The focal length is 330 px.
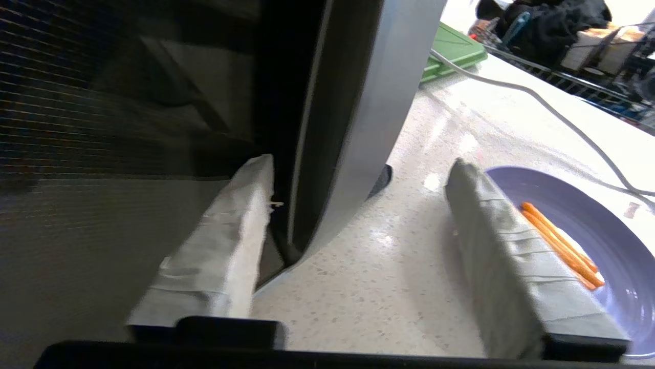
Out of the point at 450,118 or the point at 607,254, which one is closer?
the point at 607,254

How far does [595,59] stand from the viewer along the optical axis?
968 millimetres

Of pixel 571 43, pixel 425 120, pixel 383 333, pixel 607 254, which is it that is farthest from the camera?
pixel 571 43

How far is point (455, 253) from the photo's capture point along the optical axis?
0.298 m

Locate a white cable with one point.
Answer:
(551,108)

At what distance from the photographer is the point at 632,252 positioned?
327 mm

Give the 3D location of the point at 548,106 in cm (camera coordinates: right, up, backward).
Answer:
(36.9, 13.4, -54.6)

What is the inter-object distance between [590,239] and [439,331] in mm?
229

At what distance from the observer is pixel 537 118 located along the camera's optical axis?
51.9 cm

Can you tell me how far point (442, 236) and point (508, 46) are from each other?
1034 mm

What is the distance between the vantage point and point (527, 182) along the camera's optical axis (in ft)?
1.206

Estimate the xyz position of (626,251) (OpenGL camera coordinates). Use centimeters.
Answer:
(30.2, -6.5, -33.1)

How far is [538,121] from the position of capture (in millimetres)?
512

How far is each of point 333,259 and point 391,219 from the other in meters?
0.075

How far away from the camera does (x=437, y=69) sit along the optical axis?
51.6 centimetres

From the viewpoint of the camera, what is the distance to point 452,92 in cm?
51.2

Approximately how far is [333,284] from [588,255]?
277 mm

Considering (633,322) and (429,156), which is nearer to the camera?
(633,322)
